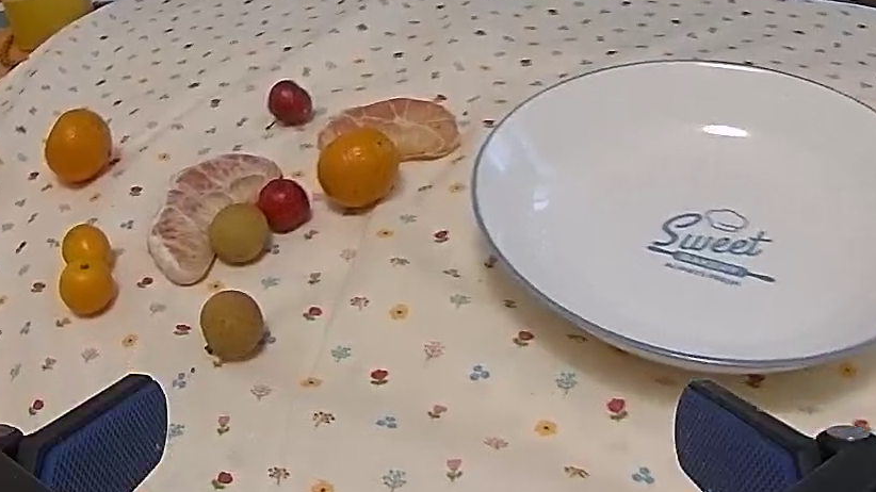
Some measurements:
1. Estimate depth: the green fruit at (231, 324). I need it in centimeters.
About 29.8 centimeters.
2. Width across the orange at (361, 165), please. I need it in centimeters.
About 3.8 centimeters.
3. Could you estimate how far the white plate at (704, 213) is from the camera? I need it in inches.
About 13.3 inches.
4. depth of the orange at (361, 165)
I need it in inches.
About 14.4 inches.
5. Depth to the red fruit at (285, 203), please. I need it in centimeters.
About 36.6 centimeters.
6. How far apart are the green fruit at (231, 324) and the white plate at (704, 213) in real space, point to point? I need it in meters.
About 0.208 meters.
